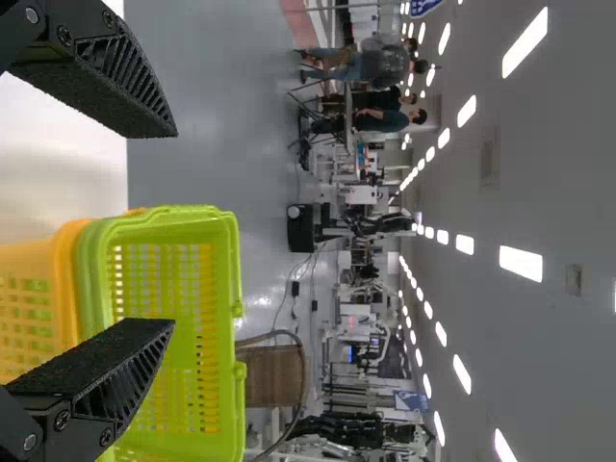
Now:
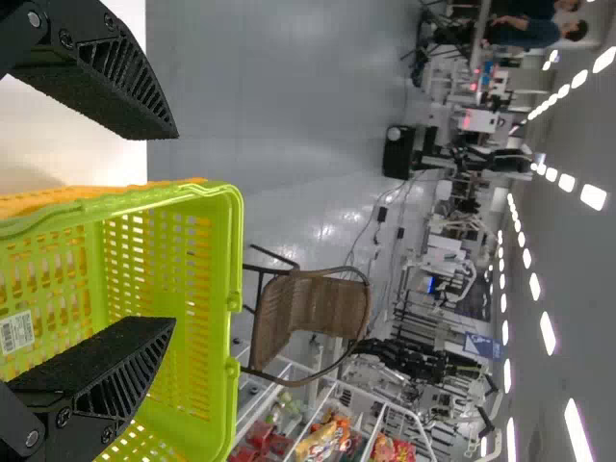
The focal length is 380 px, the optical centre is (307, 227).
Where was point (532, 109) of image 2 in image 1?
[401, 181]
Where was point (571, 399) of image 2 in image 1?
[497, 430]
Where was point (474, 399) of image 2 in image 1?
[416, 452]
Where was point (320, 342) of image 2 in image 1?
[257, 431]
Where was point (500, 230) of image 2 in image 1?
[400, 290]
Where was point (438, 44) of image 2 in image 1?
[316, 134]
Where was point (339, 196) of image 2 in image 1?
[254, 275]
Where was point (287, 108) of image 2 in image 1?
[197, 195]
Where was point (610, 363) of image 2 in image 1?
[516, 384]
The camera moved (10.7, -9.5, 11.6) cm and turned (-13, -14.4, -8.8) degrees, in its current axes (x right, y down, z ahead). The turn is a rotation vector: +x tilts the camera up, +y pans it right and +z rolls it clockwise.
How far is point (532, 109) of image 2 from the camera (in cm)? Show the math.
Match in image 1: (401, 181)
Lens distortion: small
With the camera's turn undone = (401, 181) rotated by (13, 14.4, 8.8) degrees = (535, 105)
Parallax in y = 105 - 109 = -4 px, too small to triangulate
Estimated depth: about 789.1 cm
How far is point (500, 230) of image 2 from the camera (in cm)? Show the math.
Match in image 1: (400, 290)
Lens distortion: small
With the camera's turn undone = (400, 290) rotated by (13, 14.4, 8.8) degrees = (502, 227)
Parallax in y = 227 - 230 = -3 px, too small to triangulate
Estimated depth: about 843.3 cm
